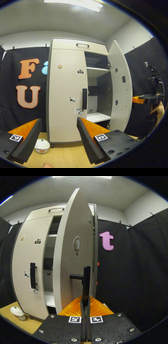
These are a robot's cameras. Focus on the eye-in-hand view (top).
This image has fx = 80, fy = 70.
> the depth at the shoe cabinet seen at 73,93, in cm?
46.9 cm
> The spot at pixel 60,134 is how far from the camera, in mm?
399 mm
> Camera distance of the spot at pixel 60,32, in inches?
64.0 in
